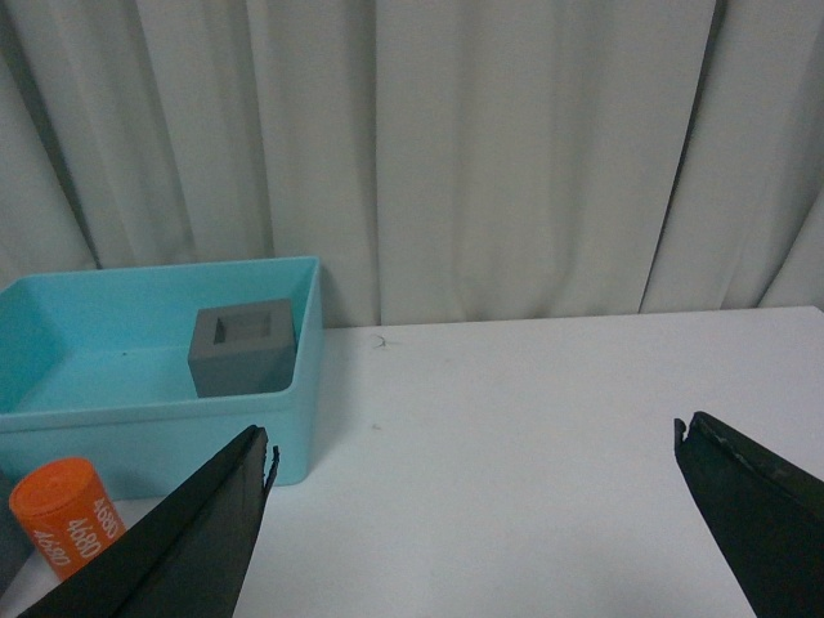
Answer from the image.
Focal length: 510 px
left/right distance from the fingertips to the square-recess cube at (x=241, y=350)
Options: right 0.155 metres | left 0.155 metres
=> left 0.155 metres
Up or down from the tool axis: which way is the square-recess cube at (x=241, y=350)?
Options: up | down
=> down
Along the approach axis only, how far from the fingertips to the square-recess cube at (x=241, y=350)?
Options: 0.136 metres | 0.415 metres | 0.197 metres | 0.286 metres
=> 0.286 metres
